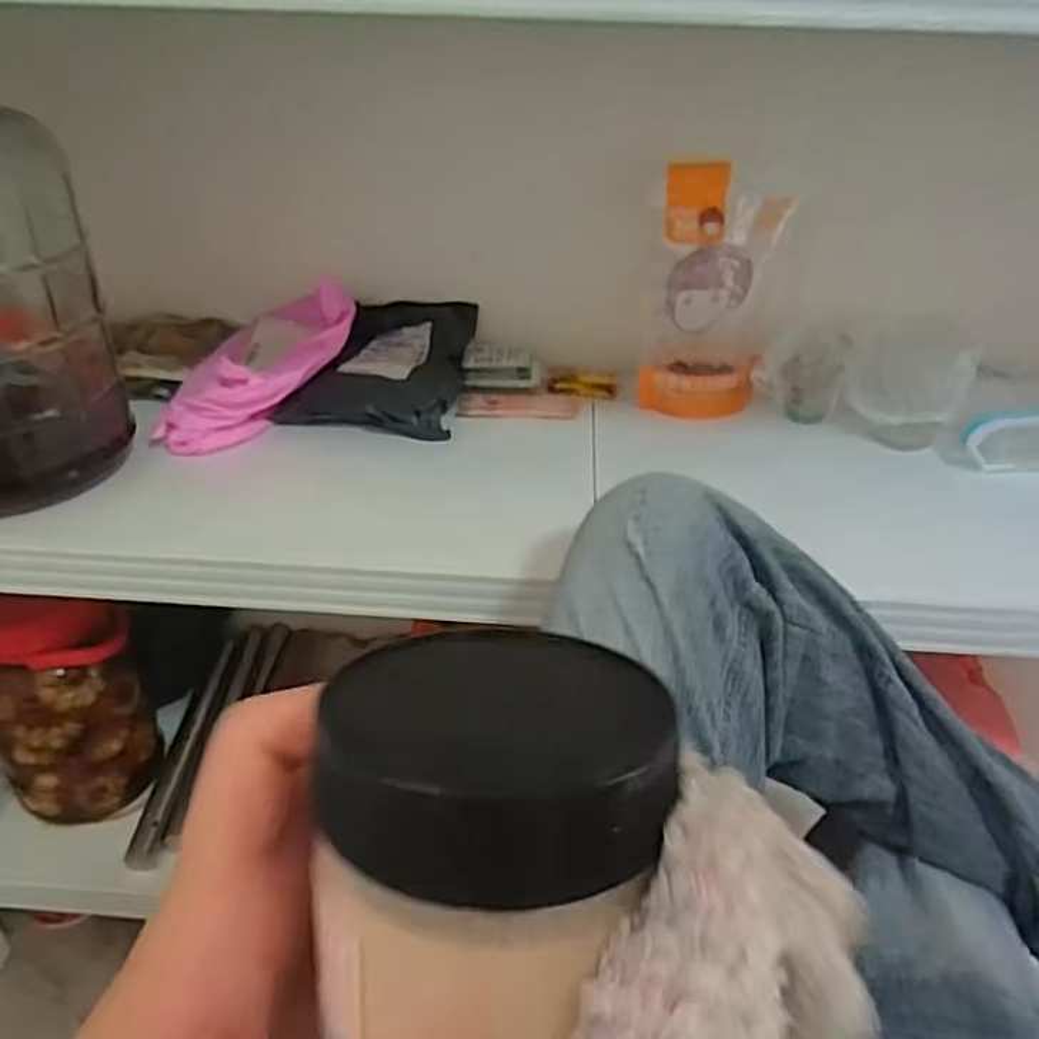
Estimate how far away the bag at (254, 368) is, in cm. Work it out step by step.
Edges: (172, 454), (340, 286)
Actual span ≈ 24.4 cm
Span in the image = √((340 - 172)² + (454 - 286)²) = 238 px
Focal length ≈ 810 px
Distance from the camera = focal length × actual span / span in the image = 810 × 24.4 / 238 = 83.0 cm
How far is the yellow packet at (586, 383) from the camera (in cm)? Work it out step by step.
Edges: (548, 379), (617, 390)
Actual span ≈ 7.9 cm
Span in the image = √((617 - 548)² + (390 - 379)²) = 70 px
Distance from the camera = focal length × actual span / span in the image = 810 × 7.9 / 70 = 91.4 cm
